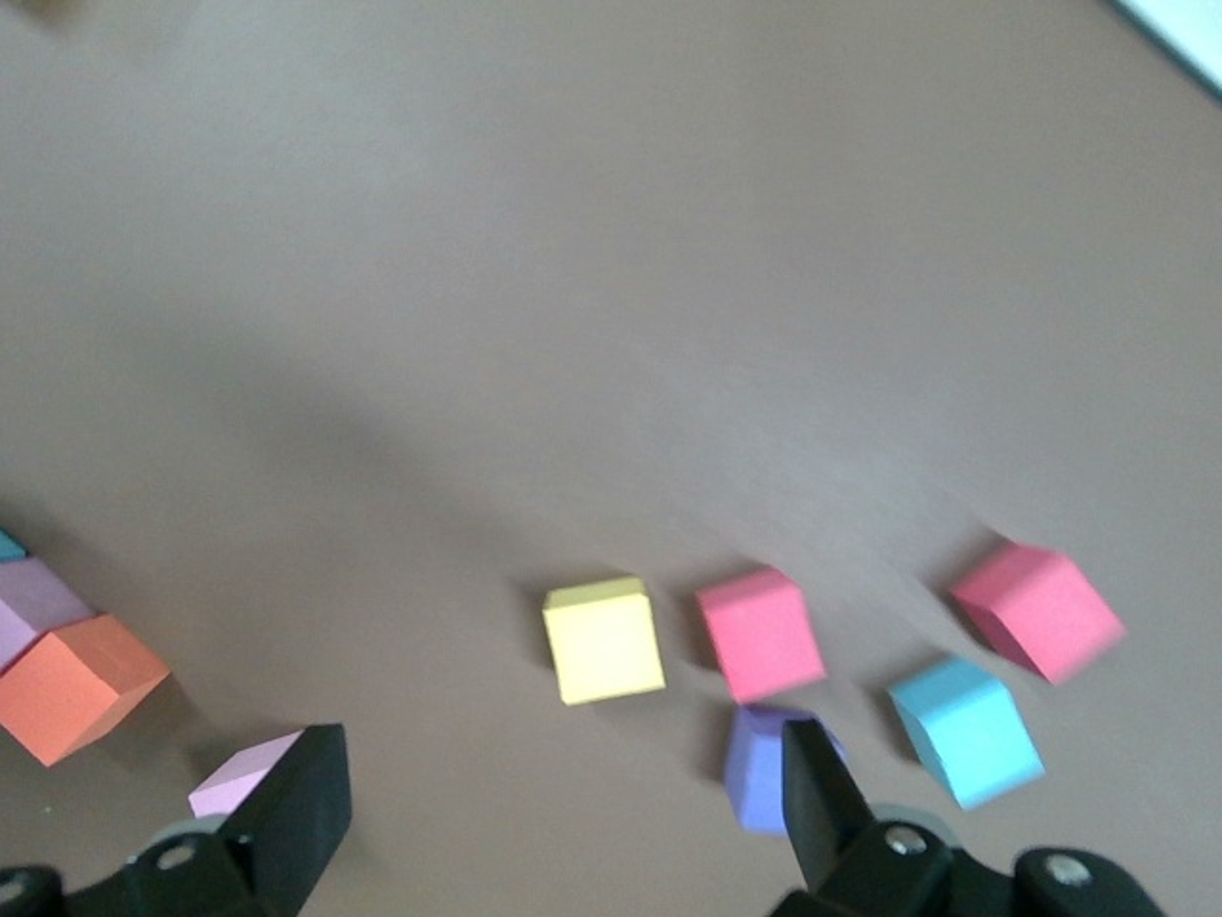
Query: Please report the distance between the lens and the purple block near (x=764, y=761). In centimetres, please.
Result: Approx. 46.1 centimetres.
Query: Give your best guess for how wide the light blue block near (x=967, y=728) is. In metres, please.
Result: Approx. 0.073 metres.
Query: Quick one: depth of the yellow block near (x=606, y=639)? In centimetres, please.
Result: Approx. 45.7 centimetres.
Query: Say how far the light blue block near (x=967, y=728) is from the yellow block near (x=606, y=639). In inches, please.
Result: Approx. 9.3 inches.
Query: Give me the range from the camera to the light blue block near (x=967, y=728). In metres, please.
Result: Approx. 0.465 metres.
